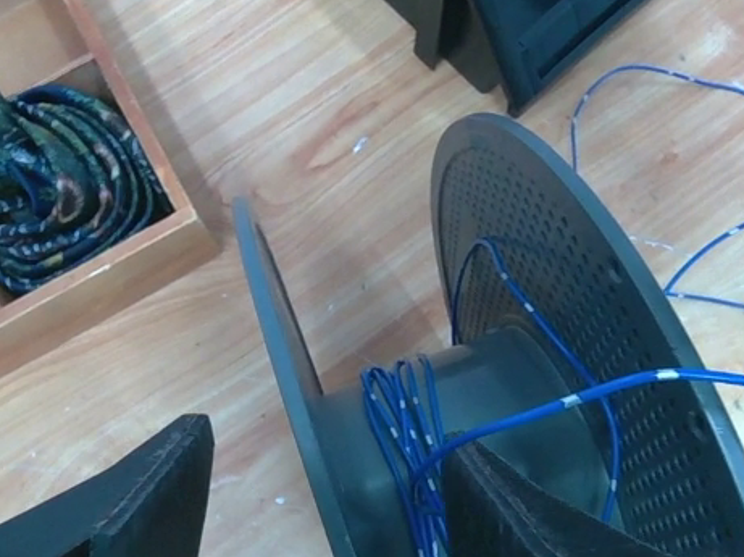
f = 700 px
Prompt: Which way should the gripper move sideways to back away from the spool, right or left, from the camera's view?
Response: left

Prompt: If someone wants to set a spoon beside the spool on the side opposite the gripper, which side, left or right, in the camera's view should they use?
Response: right

